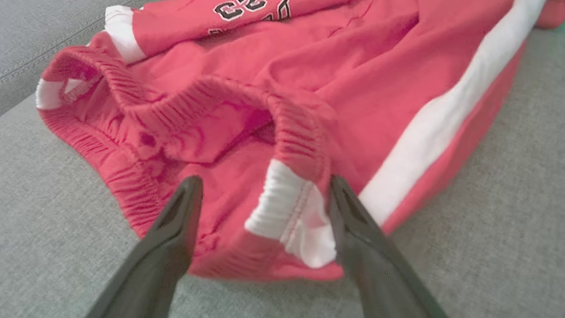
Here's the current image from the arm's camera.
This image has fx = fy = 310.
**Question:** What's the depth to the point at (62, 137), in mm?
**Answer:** In camera coordinates, the point at (62, 137) has a depth of 162 millimeters.

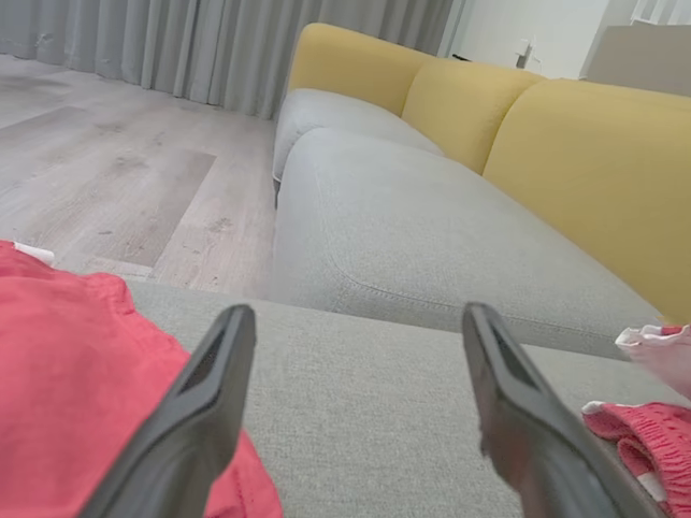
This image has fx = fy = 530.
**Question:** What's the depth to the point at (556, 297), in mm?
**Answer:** In camera coordinates, the point at (556, 297) has a depth of 683 millimeters.

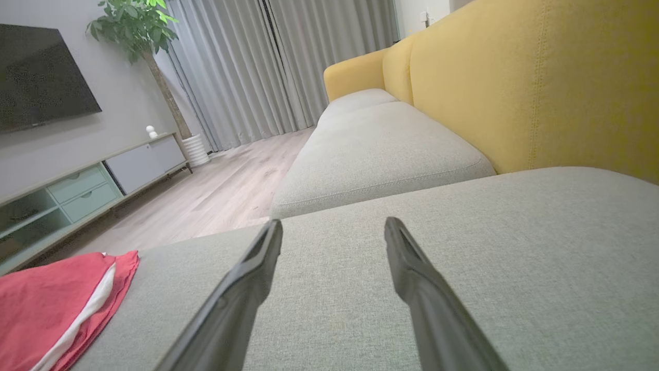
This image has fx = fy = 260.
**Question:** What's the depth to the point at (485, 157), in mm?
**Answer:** In camera coordinates, the point at (485, 157) has a depth of 591 millimeters.

